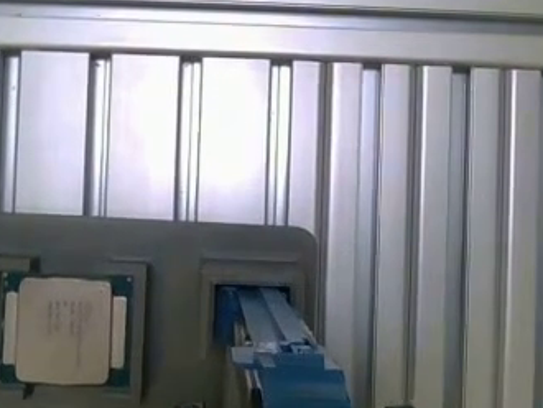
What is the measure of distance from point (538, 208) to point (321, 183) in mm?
97

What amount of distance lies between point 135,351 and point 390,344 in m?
0.11

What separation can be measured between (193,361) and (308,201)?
8.3 cm

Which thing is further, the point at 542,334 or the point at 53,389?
the point at 542,334

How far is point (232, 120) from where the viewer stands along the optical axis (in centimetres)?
28.0

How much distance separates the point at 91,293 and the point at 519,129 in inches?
7.71

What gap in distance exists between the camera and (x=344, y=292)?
0.929 ft

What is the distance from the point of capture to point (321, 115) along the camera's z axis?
28.3 centimetres

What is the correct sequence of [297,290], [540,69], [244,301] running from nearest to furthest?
[244,301] → [297,290] → [540,69]

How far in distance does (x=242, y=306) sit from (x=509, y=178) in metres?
0.14

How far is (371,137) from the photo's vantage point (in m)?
0.28

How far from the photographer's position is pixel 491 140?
0.945 ft

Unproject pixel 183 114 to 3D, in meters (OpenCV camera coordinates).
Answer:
(-0.038, -0.039, 0.279)

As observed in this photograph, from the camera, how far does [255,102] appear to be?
0.28 meters

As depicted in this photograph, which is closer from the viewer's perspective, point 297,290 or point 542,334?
point 297,290

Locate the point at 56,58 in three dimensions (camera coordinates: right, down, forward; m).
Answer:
(-0.093, -0.063, 0.274)

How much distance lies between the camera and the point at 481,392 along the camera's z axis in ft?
0.95

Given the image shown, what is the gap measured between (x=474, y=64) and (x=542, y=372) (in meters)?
0.14

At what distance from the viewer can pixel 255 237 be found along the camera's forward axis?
0.894ft

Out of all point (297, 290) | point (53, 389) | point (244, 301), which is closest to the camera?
point (244, 301)

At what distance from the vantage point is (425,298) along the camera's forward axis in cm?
28.6

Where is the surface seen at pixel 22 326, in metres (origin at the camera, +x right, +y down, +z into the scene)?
(-0.098, 0.048, 0.252)
